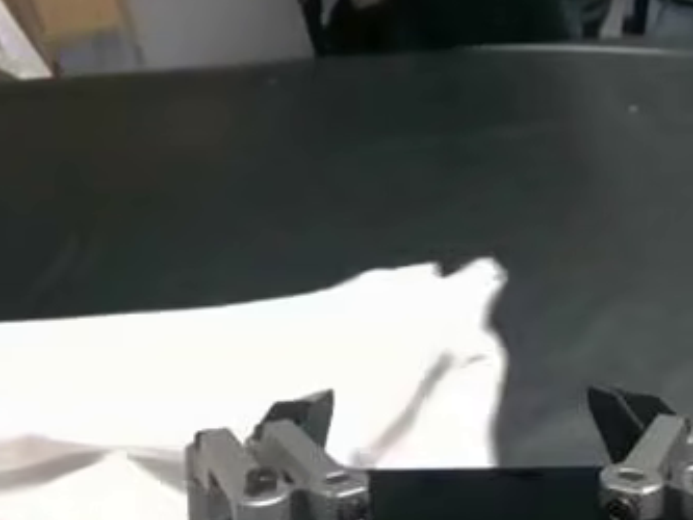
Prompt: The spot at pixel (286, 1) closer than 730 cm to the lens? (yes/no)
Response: yes

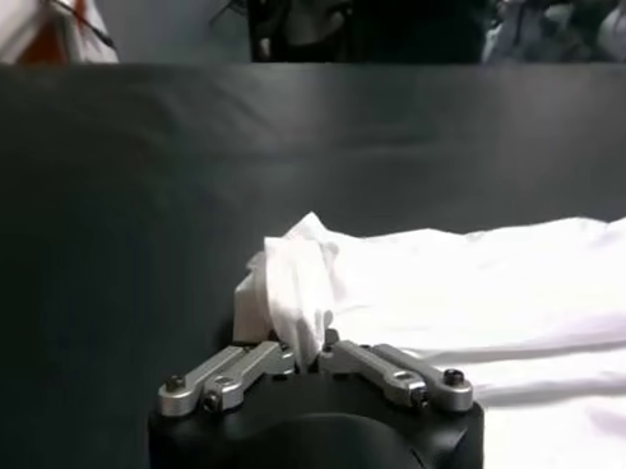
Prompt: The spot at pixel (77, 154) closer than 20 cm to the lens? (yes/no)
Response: no

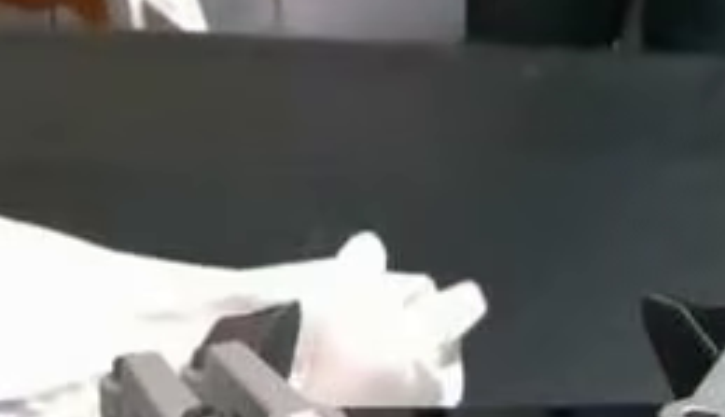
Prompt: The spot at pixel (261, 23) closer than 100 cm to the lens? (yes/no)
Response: no

